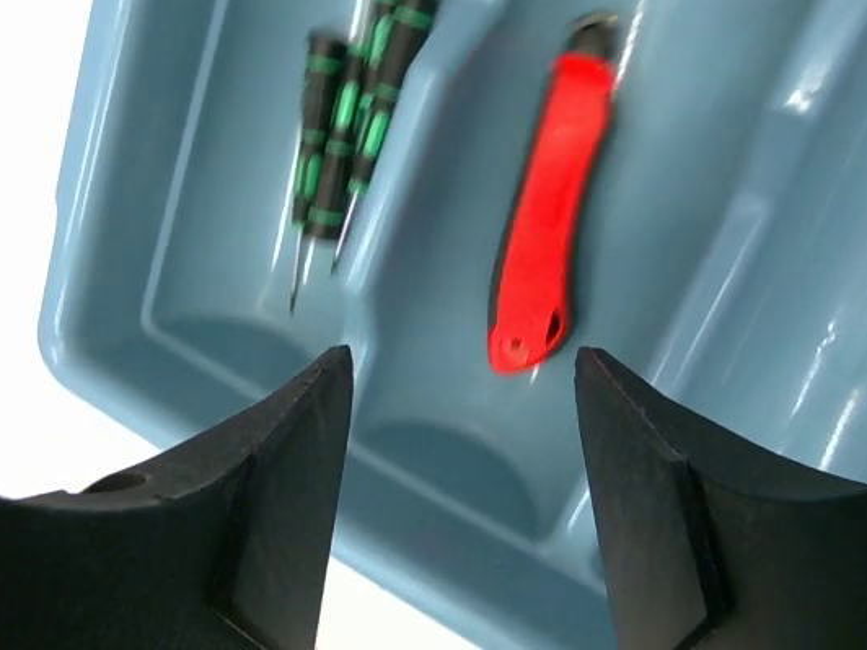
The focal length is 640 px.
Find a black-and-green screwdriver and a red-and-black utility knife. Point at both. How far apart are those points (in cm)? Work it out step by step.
Black-and-green screwdriver: pixel (325, 59), depth ≈ 30.2 cm
Red-and-black utility knife: pixel (532, 274), depth ≈ 28.0 cm
Gap in the image plane ≈ 13.9 cm
Depth gap = 30.2 − 28.0 = 2.2 cm
Total distance = √(gap in the image plane² + depth gap²) = √(13.9² + 2.2²) = 14.1 cm
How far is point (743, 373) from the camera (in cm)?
26.3
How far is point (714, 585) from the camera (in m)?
0.066
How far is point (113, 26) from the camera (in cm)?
25.9
